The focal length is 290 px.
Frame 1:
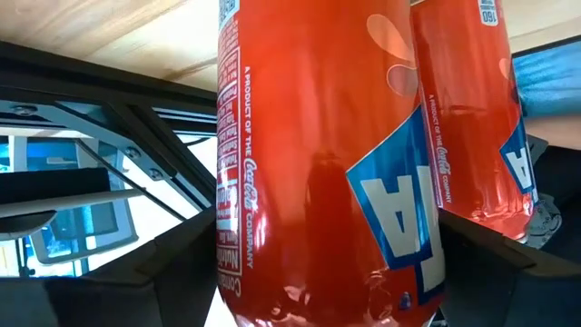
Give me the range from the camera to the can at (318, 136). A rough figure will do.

about 3 inches

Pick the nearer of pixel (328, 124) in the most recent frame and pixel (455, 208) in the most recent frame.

pixel (328, 124) in the most recent frame

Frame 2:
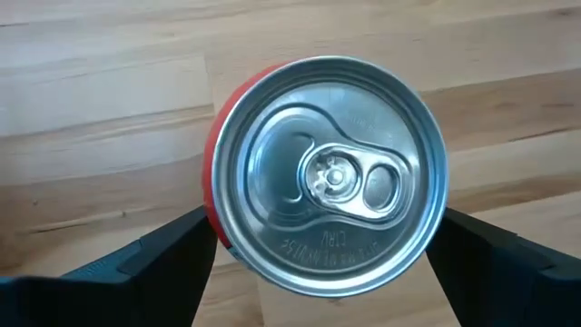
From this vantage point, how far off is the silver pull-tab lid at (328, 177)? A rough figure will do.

about 3 inches

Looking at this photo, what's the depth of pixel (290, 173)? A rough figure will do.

about 3 inches

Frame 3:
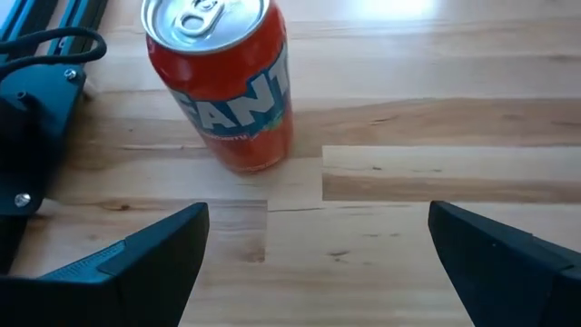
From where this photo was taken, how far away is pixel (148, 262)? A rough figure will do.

about 3 inches

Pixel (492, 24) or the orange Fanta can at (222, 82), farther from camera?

pixel (492, 24)

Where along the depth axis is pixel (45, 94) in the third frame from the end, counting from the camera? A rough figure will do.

about 6 inches

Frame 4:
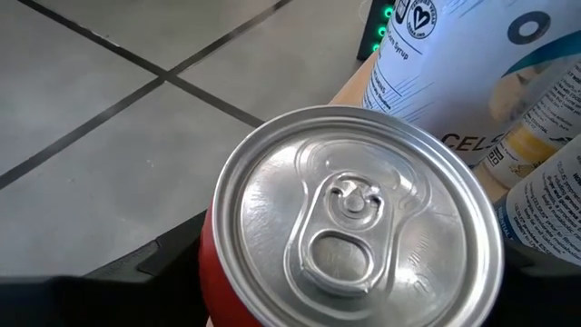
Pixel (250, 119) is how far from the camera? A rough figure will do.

about 66 inches

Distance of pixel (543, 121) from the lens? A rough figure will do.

about 7 inches

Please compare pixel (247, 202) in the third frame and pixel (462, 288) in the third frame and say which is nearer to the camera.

pixel (462, 288) in the third frame

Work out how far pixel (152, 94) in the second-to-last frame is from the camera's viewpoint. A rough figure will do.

about 10 inches

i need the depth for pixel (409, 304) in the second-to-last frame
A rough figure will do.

about 7 inches

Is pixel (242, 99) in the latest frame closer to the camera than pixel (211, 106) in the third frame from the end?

no

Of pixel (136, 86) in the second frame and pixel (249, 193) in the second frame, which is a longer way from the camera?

pixel (136, 86) in the second frame

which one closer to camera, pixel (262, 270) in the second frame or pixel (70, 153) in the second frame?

pixel (262, 270) in the second frame

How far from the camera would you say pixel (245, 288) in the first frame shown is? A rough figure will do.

about 3 inches

